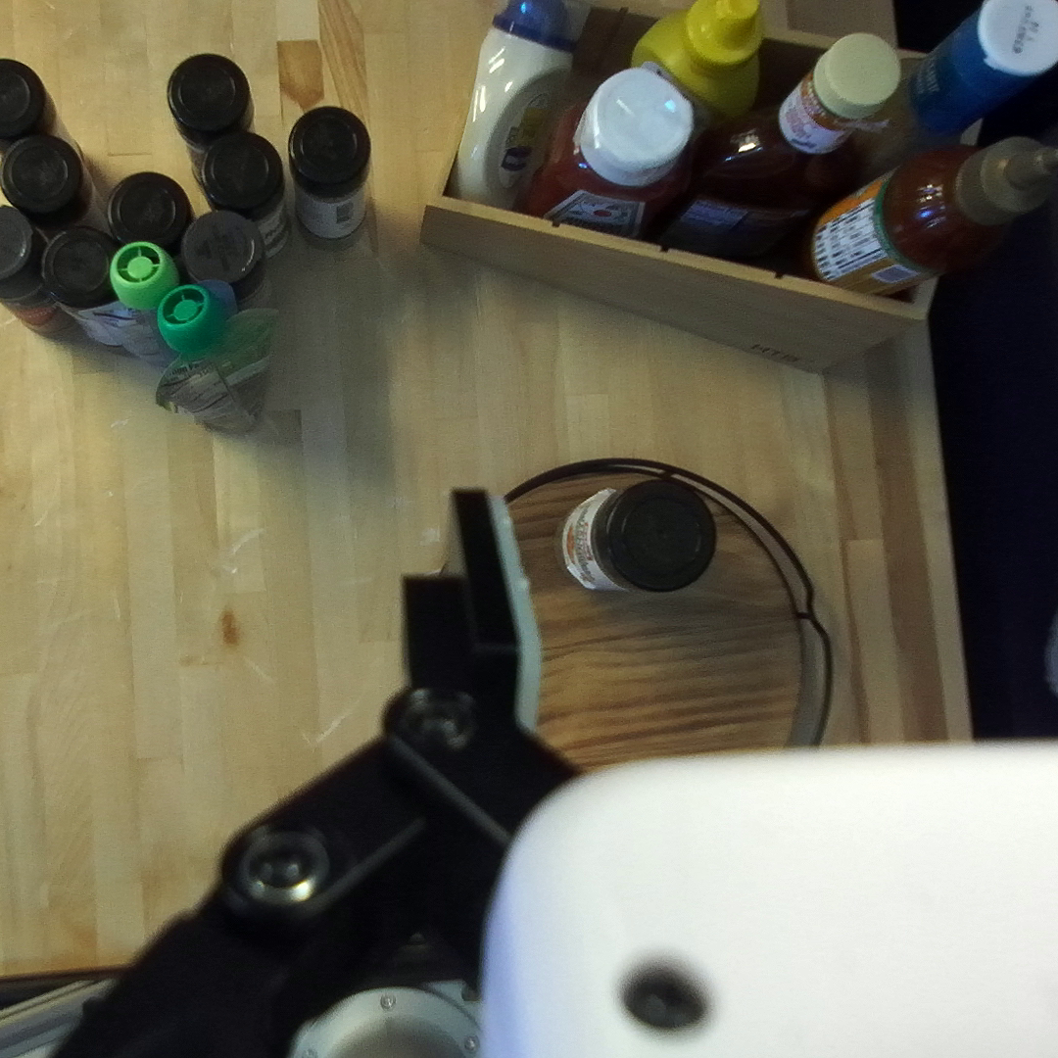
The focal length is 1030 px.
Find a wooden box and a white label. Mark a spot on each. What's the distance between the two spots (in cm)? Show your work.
Wooden box: pixel (758, 310), depth ≈ 58.9 cm
White label: pixel (607, 215), depth ≈ 57.7 cm
Difference across the image ≈ 10.2 cm
Depth difference = 58.9 - 57.7 = 1.2 cm
Straight-line distance = sqrt(difference across the image^2 + depth difference^2) = sqrt(10.2^2 + 1.2^2) = 10.3 cm
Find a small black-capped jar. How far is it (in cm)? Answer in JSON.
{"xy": [7, 104], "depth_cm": 55.0}
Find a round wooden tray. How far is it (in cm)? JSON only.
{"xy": [673, 666], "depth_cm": 62.0}
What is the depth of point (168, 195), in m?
0.55
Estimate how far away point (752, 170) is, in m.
0.53
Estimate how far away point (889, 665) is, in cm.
64.8
